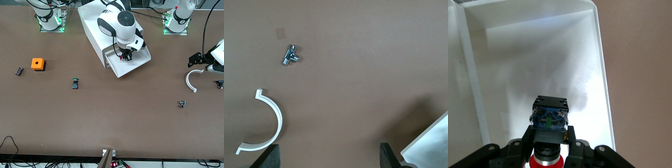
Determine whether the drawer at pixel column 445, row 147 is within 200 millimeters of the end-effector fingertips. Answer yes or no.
no
